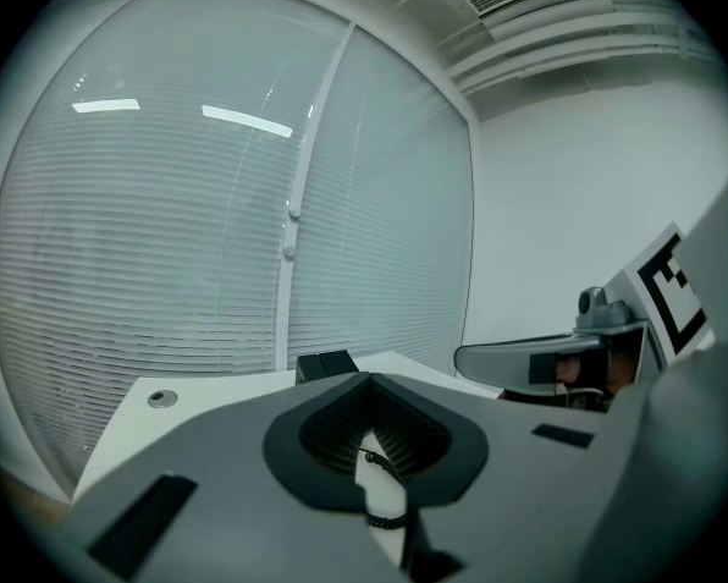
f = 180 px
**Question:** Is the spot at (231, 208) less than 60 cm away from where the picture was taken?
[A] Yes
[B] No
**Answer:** A

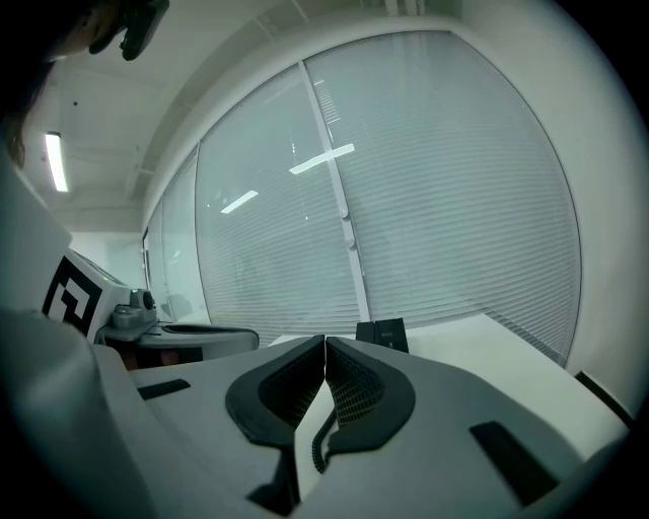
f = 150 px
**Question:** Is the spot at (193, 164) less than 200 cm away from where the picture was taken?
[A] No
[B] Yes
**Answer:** B

